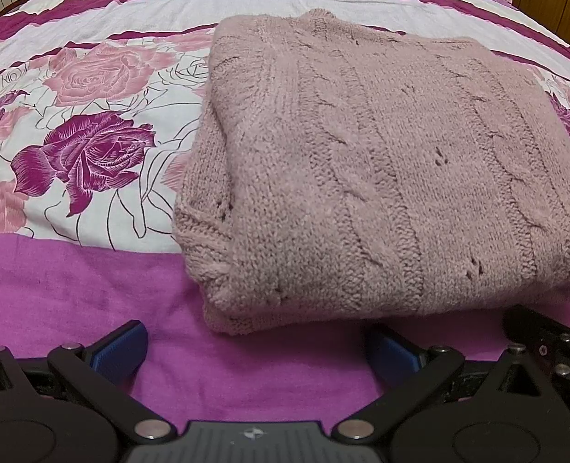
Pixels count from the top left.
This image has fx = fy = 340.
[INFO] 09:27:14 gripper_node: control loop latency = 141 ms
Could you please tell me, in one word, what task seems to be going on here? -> Folding
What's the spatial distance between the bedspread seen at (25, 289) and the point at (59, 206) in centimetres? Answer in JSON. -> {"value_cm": 5.0}
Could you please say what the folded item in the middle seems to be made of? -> It seems to be made of soft knitted yarn.
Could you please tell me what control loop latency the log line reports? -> 141 ms
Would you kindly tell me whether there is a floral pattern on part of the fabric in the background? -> Yes, there is.
